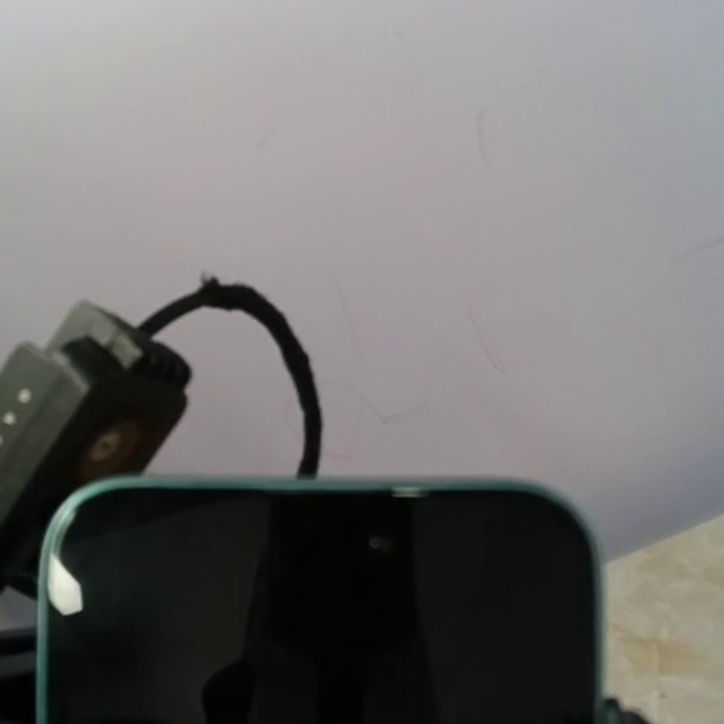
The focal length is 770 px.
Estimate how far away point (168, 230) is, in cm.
45.9
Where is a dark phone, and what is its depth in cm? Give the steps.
Position in the image: (261, 607)
Endpoints: (85, 604), (598, 604)
Apparent span = 598 - 85 = 513 px
Actual span ~ 6.3 cm
Depth = focal length * actual span / apparent span = 770 * 6.3 / 513 = 9.5 cm
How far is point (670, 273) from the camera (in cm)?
49.4
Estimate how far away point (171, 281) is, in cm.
46.9
